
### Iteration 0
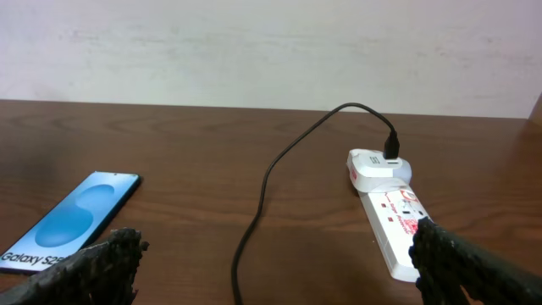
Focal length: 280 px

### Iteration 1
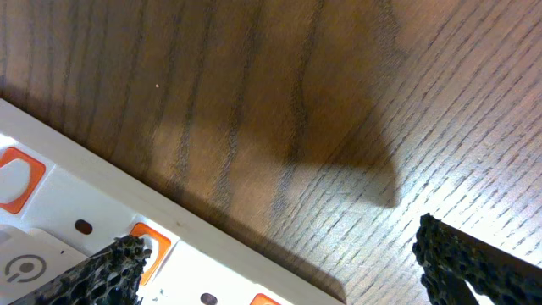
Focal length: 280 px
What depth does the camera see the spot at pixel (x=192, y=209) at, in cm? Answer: 12.4 centimetres.
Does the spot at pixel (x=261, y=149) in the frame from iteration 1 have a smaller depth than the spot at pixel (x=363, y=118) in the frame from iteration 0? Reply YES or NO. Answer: YES.
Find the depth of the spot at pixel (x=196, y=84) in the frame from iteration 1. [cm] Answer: 10.5 centimetres.
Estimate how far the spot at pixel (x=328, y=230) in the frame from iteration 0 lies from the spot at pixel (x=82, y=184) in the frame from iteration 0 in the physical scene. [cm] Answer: 32.5 centimetres.
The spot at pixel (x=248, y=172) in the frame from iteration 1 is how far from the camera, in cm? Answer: 11.4 centimetres.
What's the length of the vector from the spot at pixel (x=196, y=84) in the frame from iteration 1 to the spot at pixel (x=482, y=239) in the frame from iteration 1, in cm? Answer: 12.9 centimetres.
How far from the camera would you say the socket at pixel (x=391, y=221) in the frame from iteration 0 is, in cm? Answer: 29.5 centimetres.
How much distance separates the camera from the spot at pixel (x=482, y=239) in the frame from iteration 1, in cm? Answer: 10.9 centimetres.
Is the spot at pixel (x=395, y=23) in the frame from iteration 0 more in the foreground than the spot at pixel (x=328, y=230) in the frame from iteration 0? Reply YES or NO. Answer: NO.
